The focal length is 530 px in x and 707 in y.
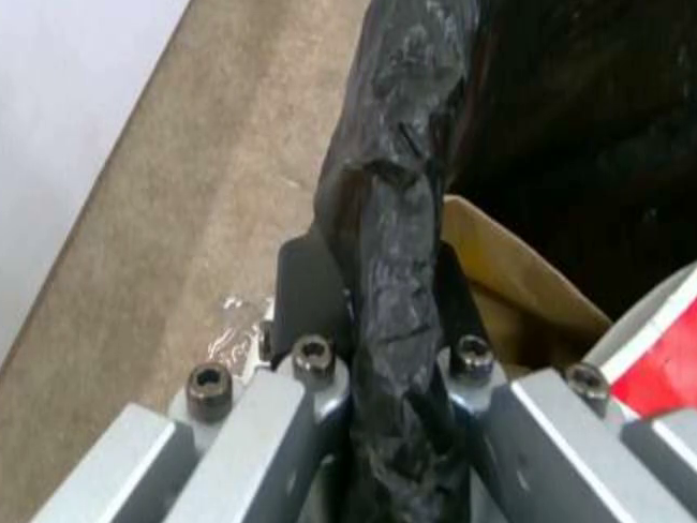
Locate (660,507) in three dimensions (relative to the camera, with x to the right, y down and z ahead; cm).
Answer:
(3.9, 2.3, 7.1)

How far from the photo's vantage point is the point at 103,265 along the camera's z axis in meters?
0.569

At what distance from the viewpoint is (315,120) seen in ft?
2.244

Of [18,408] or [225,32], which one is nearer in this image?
[18,408]

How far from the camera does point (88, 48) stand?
0.537 m

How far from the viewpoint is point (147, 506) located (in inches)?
2.99

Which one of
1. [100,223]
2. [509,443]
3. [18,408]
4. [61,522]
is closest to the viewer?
[61,522]

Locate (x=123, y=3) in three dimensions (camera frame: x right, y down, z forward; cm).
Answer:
(-25.9, -22.4, 58.2)

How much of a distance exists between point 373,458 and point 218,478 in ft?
0.102

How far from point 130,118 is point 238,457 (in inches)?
25.58

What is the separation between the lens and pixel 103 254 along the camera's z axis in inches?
22.64

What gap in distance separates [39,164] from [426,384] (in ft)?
1.714

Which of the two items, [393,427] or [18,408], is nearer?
[393,427]

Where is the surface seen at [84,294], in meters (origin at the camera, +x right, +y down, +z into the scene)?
(-0.287, 0.026, 0.554)

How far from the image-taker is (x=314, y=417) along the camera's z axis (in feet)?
0.309

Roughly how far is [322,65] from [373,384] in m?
0.671

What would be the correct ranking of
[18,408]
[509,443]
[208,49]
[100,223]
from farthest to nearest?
[208,49], [100,223], [18,408], [509,443]

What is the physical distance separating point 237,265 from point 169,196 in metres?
0.110

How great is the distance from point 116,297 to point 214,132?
20.2 cm

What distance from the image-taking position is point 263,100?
68.9 centimetres

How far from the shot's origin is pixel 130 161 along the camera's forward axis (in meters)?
0.627

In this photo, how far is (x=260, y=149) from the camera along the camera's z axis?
0.656m

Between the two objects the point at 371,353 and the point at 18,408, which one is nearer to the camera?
the point at 371,353
